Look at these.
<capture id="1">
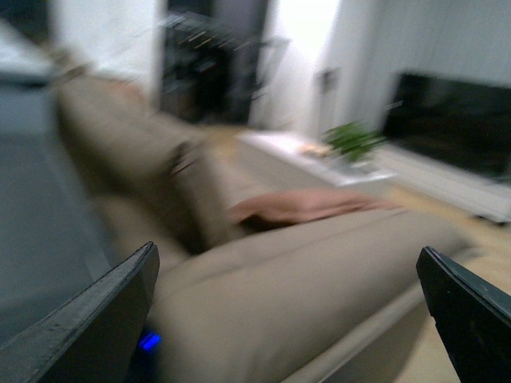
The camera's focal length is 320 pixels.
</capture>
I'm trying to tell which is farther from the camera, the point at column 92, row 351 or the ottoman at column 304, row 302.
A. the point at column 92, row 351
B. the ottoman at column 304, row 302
B
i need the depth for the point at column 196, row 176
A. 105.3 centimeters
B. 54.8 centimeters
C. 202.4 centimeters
B
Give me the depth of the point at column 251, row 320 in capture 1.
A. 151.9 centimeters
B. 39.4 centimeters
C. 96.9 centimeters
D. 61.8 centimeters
B
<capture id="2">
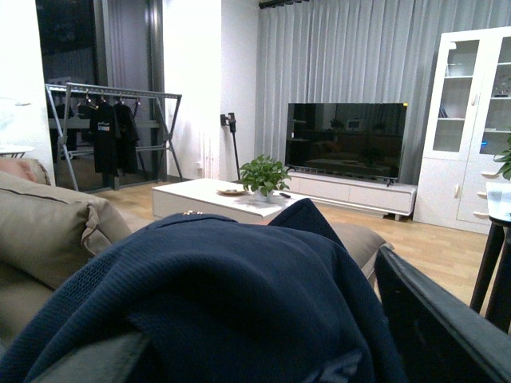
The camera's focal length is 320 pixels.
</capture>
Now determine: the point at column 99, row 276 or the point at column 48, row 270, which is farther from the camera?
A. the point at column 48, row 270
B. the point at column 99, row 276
A
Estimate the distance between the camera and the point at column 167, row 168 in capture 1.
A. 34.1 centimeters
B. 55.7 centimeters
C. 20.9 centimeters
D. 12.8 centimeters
B
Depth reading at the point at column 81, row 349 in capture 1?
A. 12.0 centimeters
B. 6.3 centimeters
B
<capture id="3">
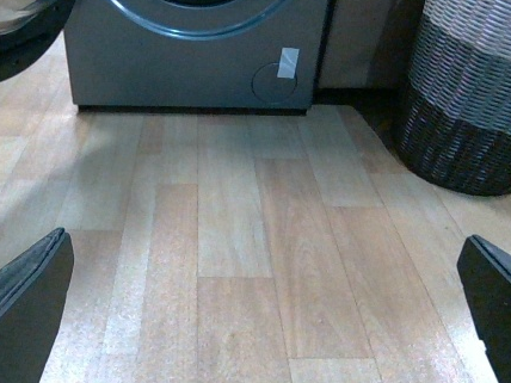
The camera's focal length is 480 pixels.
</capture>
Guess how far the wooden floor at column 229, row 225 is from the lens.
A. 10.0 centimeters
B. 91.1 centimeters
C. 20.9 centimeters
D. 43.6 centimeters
B
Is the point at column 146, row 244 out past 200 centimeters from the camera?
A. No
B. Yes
A
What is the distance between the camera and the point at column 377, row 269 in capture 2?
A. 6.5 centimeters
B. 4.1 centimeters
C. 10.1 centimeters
C
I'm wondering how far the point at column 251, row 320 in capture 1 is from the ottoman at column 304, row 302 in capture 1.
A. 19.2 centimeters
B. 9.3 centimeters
B
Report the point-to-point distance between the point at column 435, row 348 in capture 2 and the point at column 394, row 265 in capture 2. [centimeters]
2.3 centimeters.
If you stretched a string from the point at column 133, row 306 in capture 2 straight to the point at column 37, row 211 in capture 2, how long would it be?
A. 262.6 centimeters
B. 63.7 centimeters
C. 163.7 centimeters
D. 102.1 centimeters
B
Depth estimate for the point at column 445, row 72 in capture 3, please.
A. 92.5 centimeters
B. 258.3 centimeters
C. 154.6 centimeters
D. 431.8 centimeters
A
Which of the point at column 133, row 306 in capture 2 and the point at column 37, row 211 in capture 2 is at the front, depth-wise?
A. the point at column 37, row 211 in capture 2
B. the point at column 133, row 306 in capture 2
B
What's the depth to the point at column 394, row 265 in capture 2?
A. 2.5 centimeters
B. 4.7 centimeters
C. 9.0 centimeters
C
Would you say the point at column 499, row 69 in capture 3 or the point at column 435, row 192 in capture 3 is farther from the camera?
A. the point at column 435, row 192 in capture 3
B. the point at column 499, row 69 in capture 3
A
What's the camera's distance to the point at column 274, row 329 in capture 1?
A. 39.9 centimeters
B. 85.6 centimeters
A
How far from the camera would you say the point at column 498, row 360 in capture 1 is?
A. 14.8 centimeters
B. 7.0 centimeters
B
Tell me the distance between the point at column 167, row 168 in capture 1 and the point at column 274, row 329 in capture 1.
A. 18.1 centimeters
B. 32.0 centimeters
B
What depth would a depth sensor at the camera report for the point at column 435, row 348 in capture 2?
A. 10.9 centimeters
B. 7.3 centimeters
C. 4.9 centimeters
B
